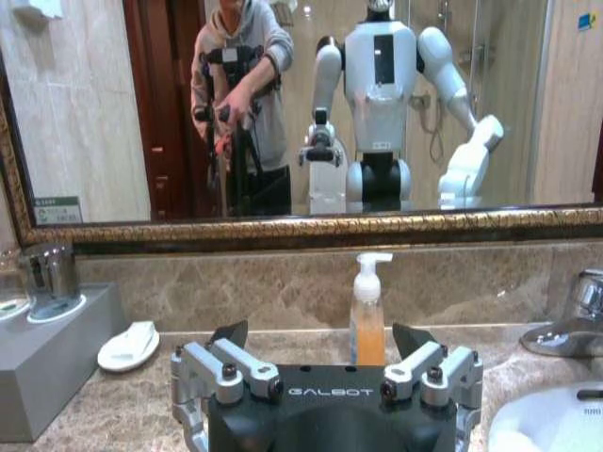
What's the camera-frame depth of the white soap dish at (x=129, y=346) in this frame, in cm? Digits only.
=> 45.1
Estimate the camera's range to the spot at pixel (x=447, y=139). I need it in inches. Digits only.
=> 83.6
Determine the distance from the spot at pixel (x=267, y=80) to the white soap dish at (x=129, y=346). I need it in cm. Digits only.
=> 85.4
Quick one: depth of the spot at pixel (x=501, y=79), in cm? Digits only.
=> 199.5
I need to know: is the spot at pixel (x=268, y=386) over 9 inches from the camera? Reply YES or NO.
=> NO.
